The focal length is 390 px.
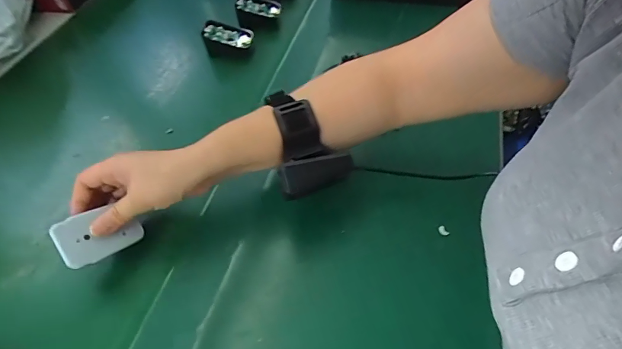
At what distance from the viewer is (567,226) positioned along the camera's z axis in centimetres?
21.6

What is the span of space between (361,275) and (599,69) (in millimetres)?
242

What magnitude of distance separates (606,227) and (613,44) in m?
0.10

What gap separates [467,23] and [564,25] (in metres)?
0.08

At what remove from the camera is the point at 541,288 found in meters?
0.21

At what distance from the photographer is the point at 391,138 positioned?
1.321 ft

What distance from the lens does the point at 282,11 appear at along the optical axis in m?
0.61

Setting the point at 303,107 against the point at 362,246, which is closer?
the point at 303,107

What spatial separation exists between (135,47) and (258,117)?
2.257 feet

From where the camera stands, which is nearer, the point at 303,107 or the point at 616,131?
the point at 616,131

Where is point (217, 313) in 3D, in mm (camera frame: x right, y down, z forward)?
(-83, 122, 342)

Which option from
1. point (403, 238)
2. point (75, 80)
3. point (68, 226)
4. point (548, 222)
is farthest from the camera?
point (75, 80)

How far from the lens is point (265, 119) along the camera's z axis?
34.3 centimetres

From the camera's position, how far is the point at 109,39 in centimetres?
79.9

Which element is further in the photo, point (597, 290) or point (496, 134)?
point (496, 134)

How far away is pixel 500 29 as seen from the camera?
0.27 m

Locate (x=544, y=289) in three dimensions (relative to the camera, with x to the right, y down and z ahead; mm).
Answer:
(127, 63, 211)

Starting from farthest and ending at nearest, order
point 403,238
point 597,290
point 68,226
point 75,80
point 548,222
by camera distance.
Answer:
point 75,80
point 403,238
point 68,226
point 548,222
point 597,290

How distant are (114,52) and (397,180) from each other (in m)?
0.73

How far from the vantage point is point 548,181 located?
9.27 inches

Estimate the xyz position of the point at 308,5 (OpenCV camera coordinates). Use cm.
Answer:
(-0.4, -28.4, 65.1)

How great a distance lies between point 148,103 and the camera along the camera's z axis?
1042 millimetres

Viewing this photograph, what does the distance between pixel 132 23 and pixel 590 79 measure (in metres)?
0.85
